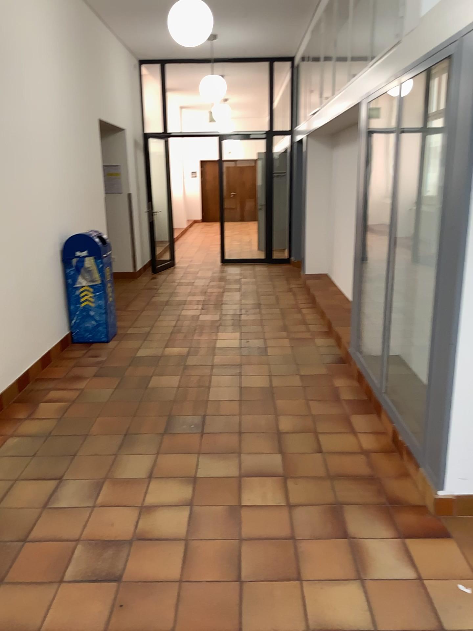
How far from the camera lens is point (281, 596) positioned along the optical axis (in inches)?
80.7

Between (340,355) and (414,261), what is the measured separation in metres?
1.26

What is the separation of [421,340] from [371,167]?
136 cm

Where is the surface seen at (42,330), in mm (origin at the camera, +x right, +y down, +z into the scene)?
(-1635, 183, 4422)

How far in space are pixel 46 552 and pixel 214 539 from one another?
74cm

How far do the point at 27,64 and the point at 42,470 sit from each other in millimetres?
3110

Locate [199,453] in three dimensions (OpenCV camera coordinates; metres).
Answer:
(-0.21, 0.86, 3.11)

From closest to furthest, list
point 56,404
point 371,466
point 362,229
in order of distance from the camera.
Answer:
1. point 371,466
2. point 56,404
3. point 362,229

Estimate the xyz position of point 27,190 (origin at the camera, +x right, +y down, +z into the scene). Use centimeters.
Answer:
(-165, -94, 416)

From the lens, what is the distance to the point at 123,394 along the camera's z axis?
393cm

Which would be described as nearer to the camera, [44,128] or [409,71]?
[409,71]

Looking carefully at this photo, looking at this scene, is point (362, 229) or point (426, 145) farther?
point (362, 229)

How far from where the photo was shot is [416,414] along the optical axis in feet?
10.4

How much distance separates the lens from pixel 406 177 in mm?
3801

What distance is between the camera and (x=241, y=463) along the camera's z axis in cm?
300

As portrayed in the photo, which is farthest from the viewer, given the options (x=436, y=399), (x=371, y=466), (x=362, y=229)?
(x=362, y=229)

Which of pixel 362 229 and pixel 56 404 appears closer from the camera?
pixel 56 404

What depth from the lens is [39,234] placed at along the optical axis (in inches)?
174

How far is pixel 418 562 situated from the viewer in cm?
222

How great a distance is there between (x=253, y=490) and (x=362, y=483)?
1.92ft

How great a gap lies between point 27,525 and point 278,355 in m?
2.69

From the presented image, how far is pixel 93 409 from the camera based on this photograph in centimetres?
369

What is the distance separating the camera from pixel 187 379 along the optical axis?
4.19 metres
